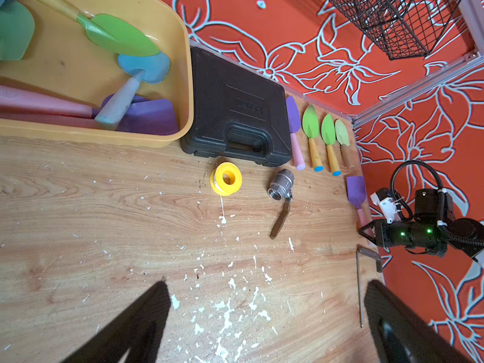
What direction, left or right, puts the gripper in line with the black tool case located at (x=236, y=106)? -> Left
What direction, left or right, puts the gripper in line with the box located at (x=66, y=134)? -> Left
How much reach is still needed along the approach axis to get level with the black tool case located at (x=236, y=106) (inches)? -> Approx. 13.8 inches
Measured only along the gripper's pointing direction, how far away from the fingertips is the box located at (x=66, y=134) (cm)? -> Approx. 17.1 centimetres
